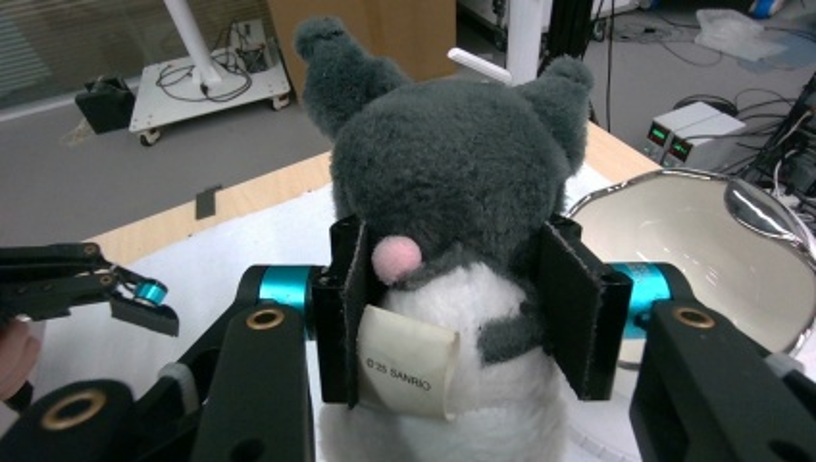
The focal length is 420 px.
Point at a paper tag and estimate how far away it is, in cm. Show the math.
Pixel: (407, 347)
Opposite edges: (402, 413), (410, 317)
Span in pixels = √((410 - 402)² + (413 - 317)²) = 96 px
Real span ≈ 1.7 cm
Distance = focal length · real span / span in pixels = 420 · 1.7 / 96 = 7.4 cm
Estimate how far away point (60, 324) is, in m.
0.35
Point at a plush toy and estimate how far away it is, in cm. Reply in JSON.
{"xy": [457, 154], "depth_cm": 8.0}
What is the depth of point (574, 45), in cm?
127.8
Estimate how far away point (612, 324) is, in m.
0.07
